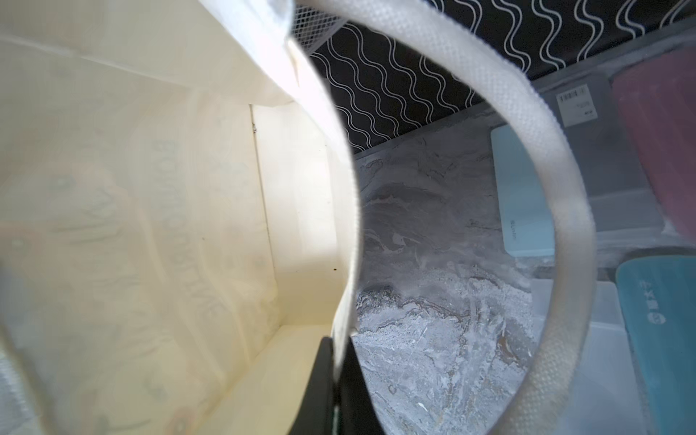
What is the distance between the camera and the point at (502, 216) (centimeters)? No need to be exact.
36 centimeters
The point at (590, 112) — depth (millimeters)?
325 millimeters
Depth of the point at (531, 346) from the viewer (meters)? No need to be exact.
0.30 meters
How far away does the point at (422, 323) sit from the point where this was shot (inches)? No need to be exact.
16 inches
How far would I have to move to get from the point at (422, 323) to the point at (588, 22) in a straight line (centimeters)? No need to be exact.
47 centimeters
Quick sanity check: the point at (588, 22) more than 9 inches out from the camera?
yes
